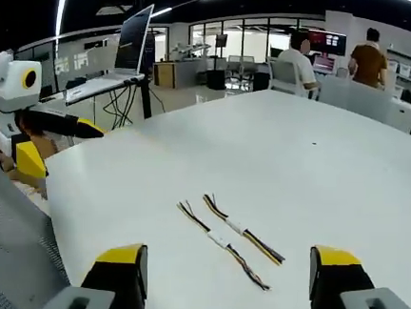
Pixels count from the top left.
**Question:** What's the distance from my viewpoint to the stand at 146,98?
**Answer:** 81.9 centimeters.

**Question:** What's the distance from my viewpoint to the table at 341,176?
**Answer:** 35.2 centimeters.

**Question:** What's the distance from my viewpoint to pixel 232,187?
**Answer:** 34.3 centimeters.

